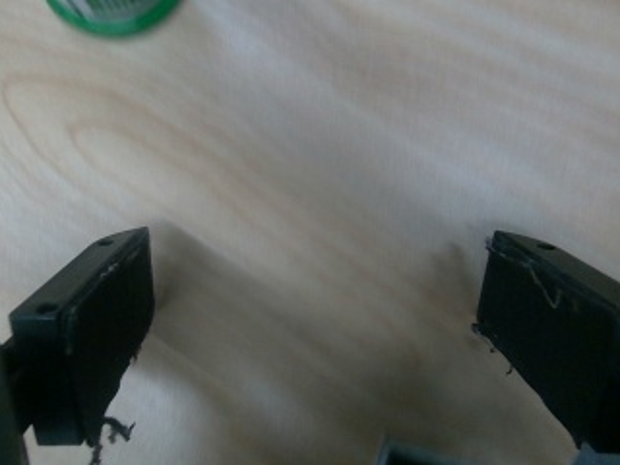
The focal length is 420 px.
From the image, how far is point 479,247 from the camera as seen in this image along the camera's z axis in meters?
0.110

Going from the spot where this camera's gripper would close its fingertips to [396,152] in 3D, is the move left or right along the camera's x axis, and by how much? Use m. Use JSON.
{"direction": "right", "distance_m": 0.023}

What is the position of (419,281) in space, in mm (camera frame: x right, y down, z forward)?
(27, 12, 108)

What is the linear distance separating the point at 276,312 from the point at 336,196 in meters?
0.033

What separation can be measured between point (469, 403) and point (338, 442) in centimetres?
3.4

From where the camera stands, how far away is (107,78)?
0.341 ft

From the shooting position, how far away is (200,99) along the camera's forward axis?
10.6 cm

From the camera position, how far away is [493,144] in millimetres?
112

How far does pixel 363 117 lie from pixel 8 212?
0.093 meters

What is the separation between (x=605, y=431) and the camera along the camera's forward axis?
6.9 centimetres

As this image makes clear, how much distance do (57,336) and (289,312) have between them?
0.056 metres

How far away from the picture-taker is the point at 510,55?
0.374ft

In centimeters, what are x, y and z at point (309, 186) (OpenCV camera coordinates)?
(0.0, -1.1, 10.7)

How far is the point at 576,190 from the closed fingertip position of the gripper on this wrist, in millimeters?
71

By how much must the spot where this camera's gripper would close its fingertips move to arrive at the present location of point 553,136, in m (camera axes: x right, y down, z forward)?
(0.063, -0.031, 0.001)

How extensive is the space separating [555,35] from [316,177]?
73mm

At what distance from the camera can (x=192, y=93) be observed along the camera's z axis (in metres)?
0.106

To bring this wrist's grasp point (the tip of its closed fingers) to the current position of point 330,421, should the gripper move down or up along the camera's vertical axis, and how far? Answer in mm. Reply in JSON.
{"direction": "down", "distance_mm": 40}

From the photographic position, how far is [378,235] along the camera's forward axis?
4.24 inches

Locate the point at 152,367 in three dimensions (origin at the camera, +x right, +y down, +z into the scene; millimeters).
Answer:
(-39, 33, 100)

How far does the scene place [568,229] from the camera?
0.369 feet

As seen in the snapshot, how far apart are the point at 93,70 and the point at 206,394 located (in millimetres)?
87
